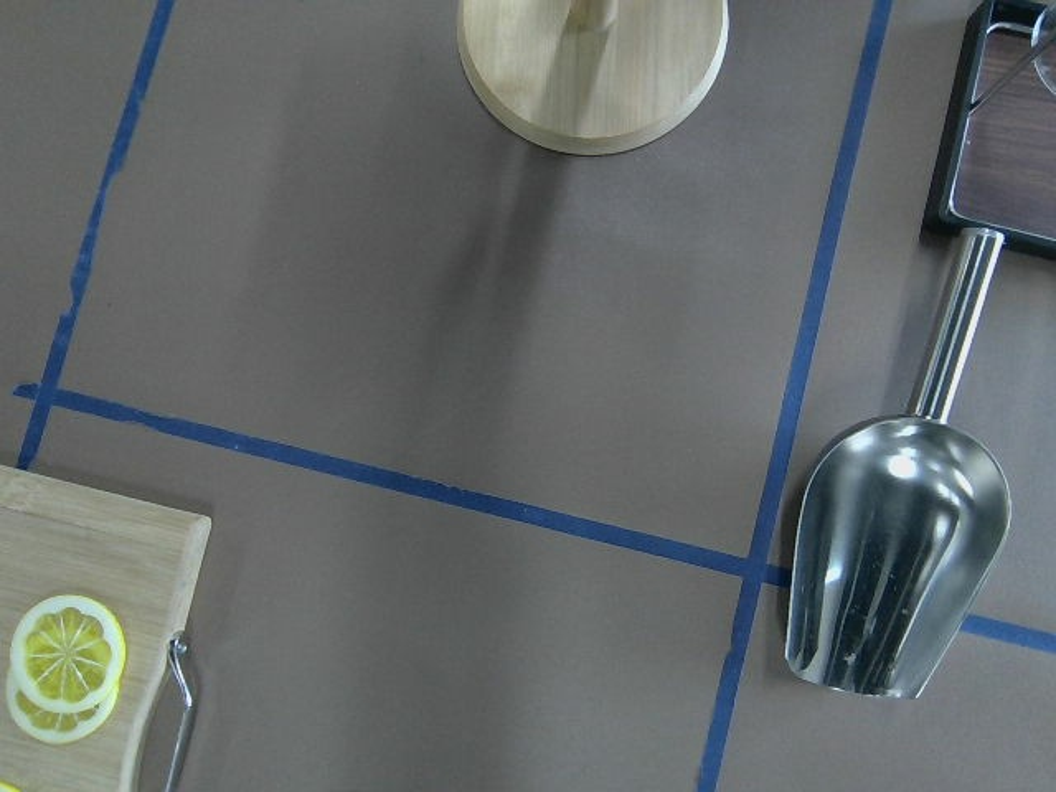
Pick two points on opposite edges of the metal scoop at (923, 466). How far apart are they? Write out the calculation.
True size ≈ 8.0 cm
Opposite edges: (852, 431), (1009, 509)
Size in pixels = sqrt((1009 - 852)^2 + (509 - 431)^2) = 175 px
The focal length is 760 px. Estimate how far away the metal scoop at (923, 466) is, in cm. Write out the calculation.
Depth = focal length * true size / size in pixels = 760 * 8.0 / 175 = 34.7 cm
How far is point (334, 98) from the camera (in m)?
0.434
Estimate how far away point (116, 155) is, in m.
0.435
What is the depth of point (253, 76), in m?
0.437
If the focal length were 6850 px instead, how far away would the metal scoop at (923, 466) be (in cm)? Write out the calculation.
Depth = focal length * true size / size in pixels = 6850 * 8.0 / 175 = 313.1 cm
